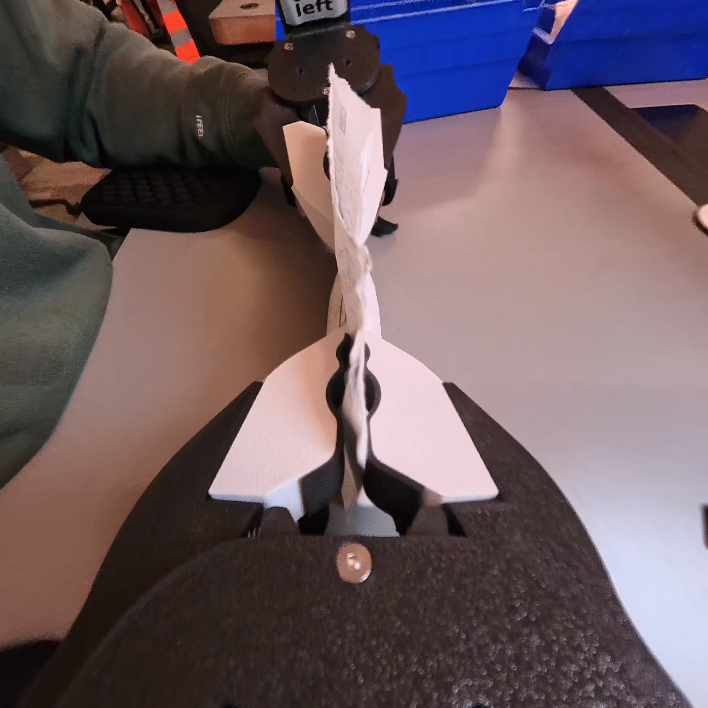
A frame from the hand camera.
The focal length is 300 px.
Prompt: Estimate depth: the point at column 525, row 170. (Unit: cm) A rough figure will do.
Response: 33

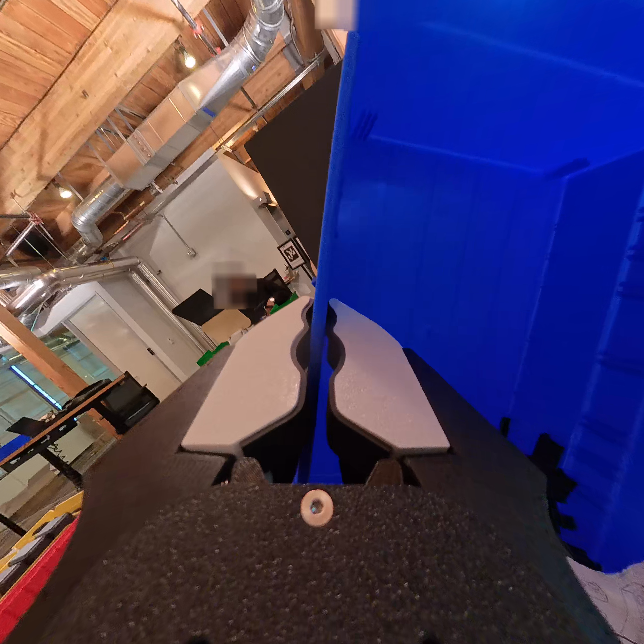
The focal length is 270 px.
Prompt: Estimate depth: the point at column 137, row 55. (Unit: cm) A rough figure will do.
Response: 227

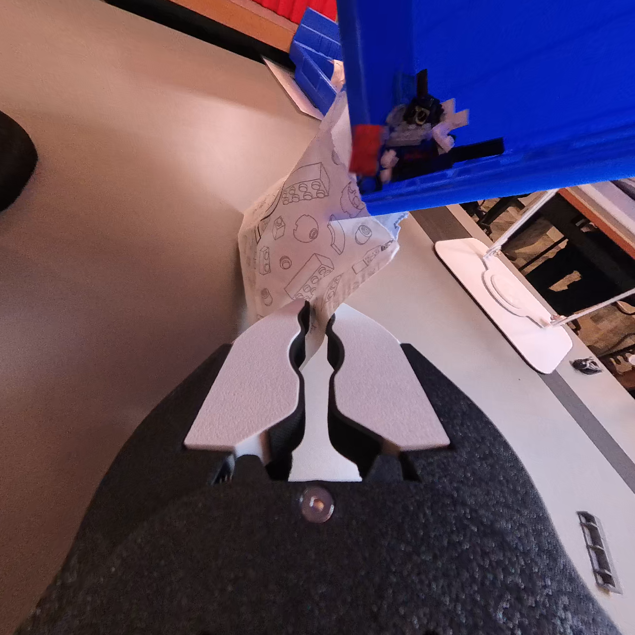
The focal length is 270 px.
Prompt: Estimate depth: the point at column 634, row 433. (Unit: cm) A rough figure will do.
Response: 34

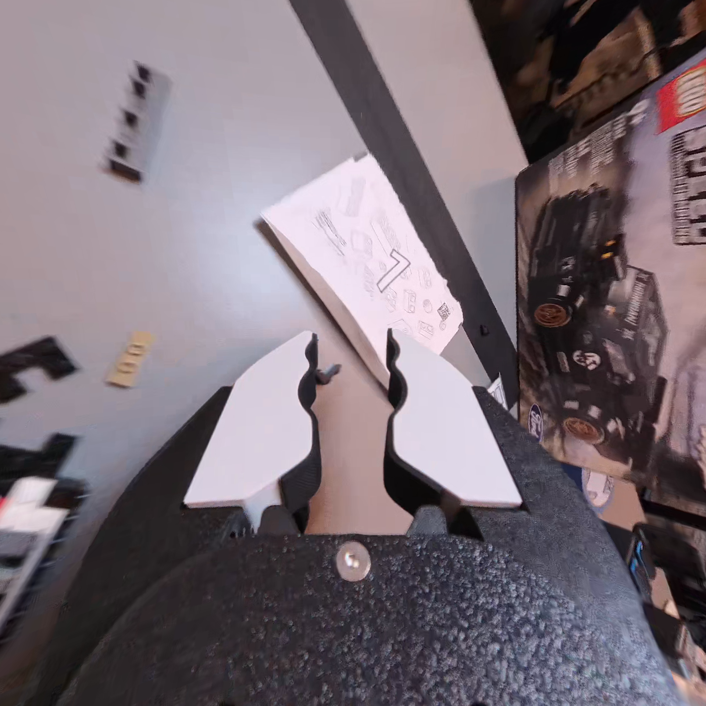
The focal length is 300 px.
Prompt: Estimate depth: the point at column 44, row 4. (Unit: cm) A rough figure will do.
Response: 12

